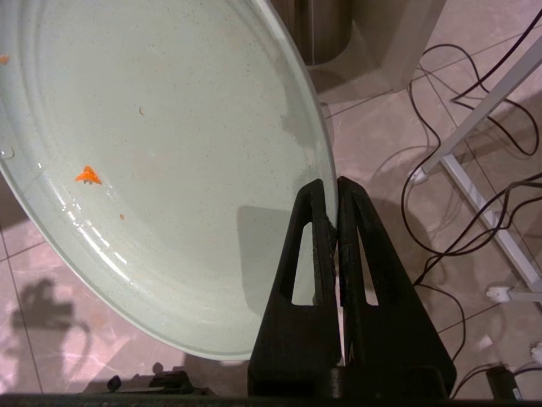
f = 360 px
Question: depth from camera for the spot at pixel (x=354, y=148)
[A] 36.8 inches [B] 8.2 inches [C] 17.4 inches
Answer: A

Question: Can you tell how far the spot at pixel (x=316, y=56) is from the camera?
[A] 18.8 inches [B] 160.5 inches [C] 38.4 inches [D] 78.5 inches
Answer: C

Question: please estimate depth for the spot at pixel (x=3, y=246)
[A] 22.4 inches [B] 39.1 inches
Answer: B

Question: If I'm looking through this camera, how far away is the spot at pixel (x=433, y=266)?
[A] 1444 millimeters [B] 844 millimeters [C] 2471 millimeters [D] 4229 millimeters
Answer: B

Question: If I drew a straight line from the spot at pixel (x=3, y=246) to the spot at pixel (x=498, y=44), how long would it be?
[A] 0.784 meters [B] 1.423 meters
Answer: B

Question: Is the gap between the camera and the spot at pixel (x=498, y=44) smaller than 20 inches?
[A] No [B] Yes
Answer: A

